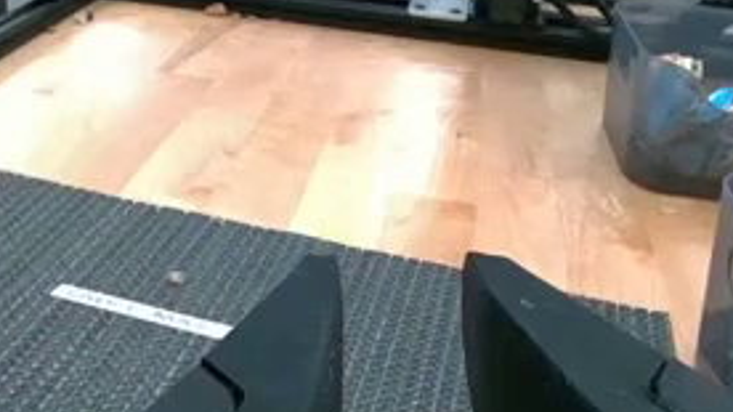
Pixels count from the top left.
Depth estimate for the point at [683, 352], please. Give it in inches. Digits only.

15.1

Range to the point at [651, 277]? Give it in inches. Digits only.

17.0

In this picture, how far from the camera is the point at [46, 216]? Give it in inches. Digits only.

16.7

How far does the point at [489, 192] lie from the point of view of this shot? Give it in inches. Digits only.

19.4

